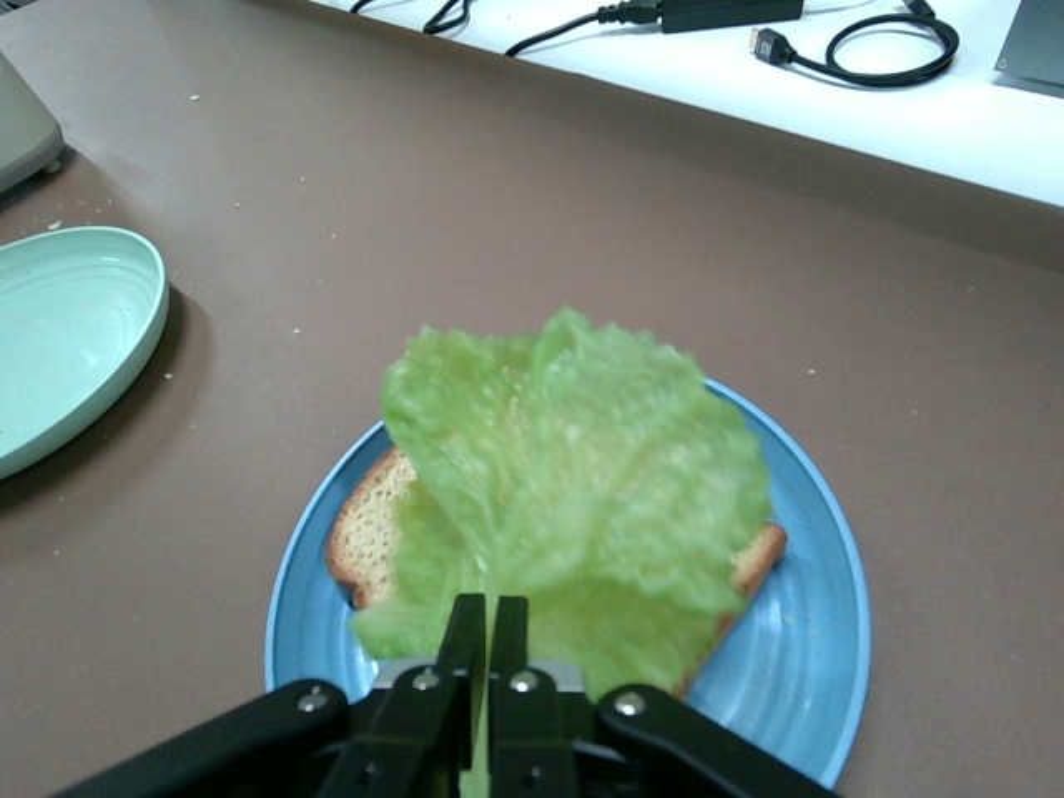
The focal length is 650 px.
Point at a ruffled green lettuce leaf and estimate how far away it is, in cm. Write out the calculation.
Pixel: (566, 449)
Edges: (417, 474), (756, 534)
Span in the image = sqrt((756 - 417)**2 + (534 - 474)**2) = 344 px
True span ~ 9.3 cm
Depth = focal length * true span / span in the image = 650 * 9.3 / 344 = 17.6 cm
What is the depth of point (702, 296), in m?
0.318
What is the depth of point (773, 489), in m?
0.224
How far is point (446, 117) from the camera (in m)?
0.467
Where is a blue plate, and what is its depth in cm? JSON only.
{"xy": [823, 567], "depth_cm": 20.6}
